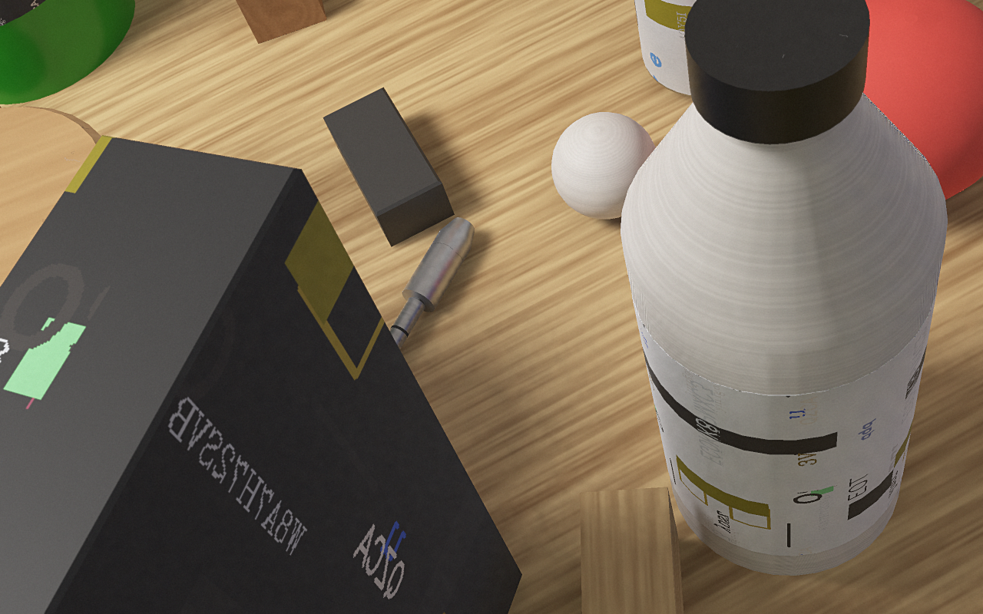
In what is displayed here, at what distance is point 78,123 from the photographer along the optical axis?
0.28 metres

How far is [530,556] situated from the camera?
33.4cm

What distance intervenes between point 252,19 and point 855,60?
1.109ft

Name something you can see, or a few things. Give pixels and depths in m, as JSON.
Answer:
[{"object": "block", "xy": [388, 166], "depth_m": 0.403}, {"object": "ball", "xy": [599, 163], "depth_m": 0.367}]

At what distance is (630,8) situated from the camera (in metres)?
0.45

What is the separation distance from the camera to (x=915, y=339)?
23.3cm

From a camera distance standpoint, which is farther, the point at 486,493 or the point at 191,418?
the point at 486,493

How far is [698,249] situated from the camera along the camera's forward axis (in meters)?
0.21

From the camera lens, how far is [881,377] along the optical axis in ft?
0.77

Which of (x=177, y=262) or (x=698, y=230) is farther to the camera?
(x=698, y=230)

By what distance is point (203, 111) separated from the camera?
1.538 feet

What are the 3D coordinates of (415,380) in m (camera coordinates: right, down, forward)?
(-0.016, 0.015, 0.237)

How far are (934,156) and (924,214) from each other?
4.79 inches

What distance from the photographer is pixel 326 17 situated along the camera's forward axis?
0.48m

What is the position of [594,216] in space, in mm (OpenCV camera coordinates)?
(34, -30, 381)

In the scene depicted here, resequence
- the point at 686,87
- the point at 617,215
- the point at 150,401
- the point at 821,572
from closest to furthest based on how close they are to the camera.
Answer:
the point at 150,401
the point at 821,572
the point at 617,215
the point at 686,87

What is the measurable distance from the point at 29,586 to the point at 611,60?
33.1 centimetres

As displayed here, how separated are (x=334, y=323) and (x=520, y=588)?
0.506 feet
